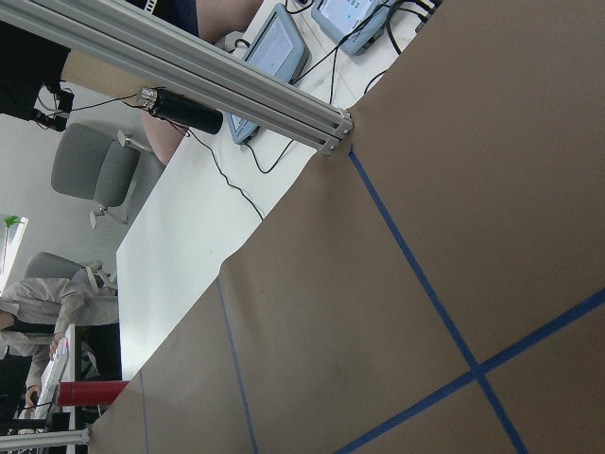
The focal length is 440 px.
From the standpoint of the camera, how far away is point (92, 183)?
271.1 cm

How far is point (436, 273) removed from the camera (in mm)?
500

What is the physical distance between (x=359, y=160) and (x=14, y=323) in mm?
2368

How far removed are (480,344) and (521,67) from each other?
296mm

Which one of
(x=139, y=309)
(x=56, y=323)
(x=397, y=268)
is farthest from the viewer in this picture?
(x=56, y=323)

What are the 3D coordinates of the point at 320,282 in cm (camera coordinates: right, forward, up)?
(2.5, 64.6, -8.4)

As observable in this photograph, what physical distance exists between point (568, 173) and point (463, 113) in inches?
5.69

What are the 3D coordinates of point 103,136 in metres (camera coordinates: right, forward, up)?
(-1.203, 2.626, 0.534)

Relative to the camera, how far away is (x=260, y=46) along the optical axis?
3.566ft

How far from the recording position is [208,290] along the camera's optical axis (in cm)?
90.1

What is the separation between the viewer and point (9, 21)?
0.41 meters

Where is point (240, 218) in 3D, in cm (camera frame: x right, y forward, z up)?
(-15.4, 106.8, 1.6)

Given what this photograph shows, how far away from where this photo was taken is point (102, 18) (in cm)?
43.9

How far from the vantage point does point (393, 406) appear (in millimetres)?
510

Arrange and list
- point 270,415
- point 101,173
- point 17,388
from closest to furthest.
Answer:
1. point 270,415
2. point 17,388
3. point 101,173

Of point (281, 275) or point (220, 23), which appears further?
point (220, 23)

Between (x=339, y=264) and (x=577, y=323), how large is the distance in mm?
306

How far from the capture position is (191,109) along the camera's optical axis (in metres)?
1.19

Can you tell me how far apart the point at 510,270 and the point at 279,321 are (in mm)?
379

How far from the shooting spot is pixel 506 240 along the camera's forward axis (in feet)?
1.46

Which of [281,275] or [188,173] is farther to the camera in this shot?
[188,173]

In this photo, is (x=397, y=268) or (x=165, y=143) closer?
(x=397, y=268)

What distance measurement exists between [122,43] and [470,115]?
1.282 feet
